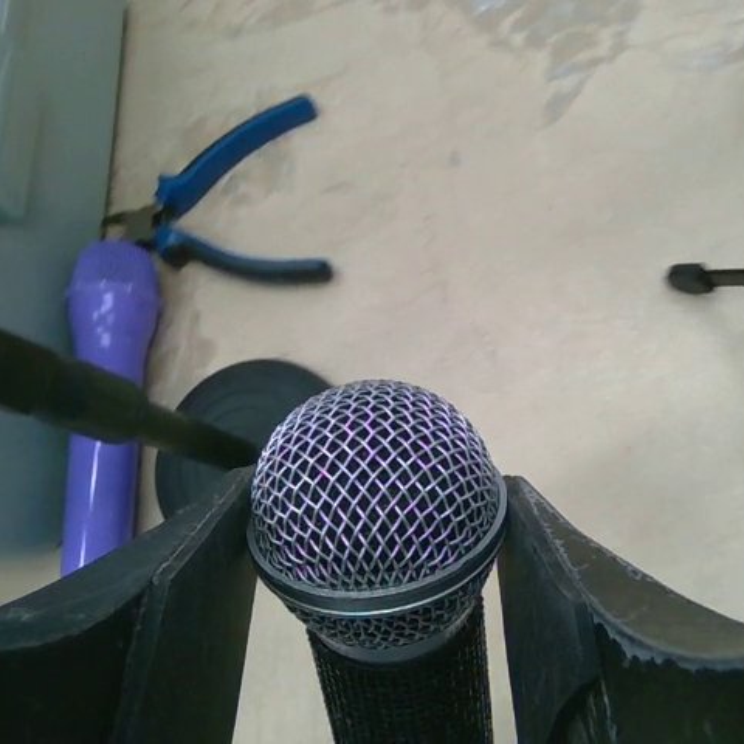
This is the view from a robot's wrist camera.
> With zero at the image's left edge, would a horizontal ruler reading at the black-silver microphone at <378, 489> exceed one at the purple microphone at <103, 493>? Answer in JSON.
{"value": "yes"}
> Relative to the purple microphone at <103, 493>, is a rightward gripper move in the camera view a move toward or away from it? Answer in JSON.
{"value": "away from"}
